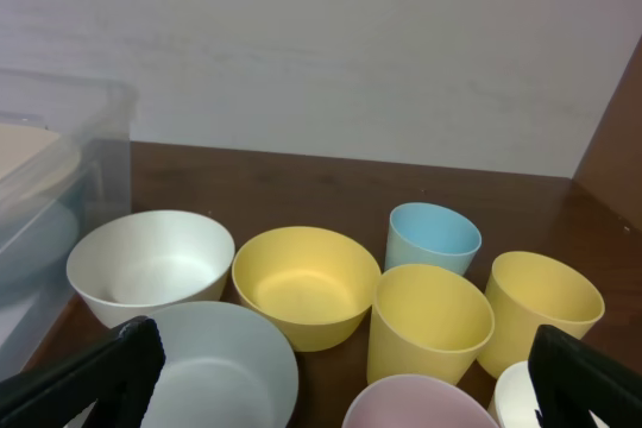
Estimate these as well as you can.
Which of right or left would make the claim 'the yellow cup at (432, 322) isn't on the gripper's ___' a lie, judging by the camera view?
Right.
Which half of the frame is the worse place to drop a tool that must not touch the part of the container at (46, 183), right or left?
Left.
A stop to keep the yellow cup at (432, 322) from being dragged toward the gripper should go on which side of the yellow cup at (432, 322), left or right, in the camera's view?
Left.
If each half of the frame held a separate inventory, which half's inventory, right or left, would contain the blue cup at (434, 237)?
Right.
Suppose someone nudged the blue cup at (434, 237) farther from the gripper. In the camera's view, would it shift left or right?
Right.
